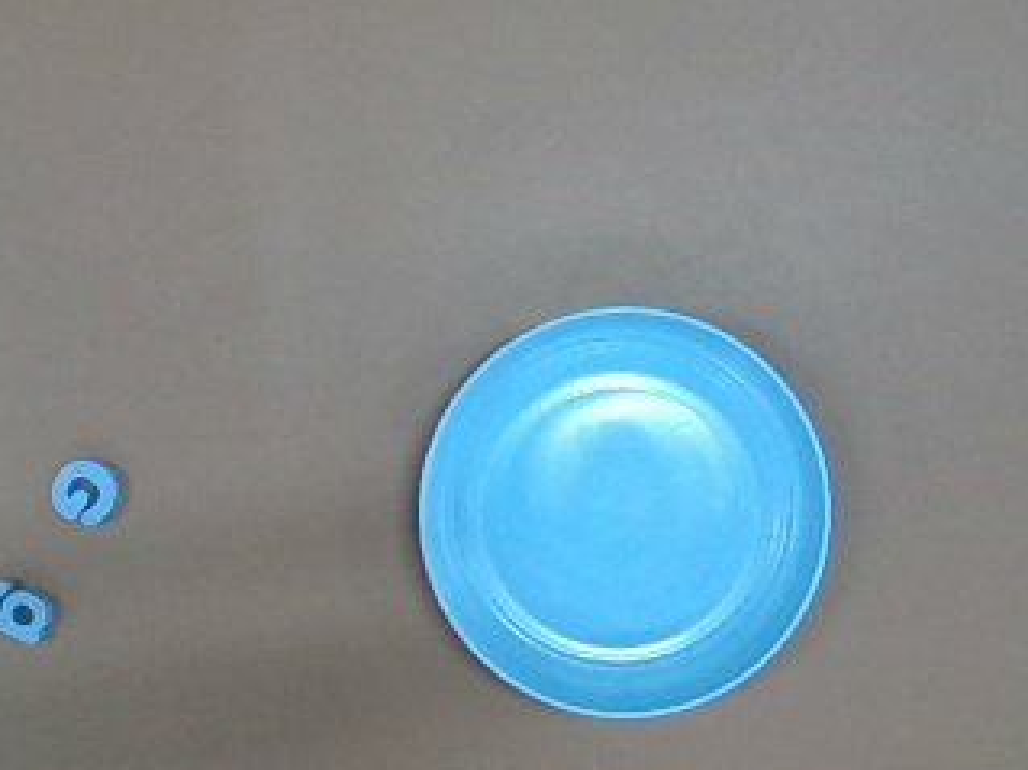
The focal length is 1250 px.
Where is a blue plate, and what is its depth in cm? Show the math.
Position in the image: (630, 488)
Endpoints: (420, 513), (833, 513)
Size in the image = 833 − 420 = 413 px
Actual size ≈ 19.8 cm
Depth = focal length × actual size / size in the image = 1250 × 19.8 / 413 = 59.9 cm
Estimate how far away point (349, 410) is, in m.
0.62
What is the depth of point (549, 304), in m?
0.62
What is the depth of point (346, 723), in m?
0.62
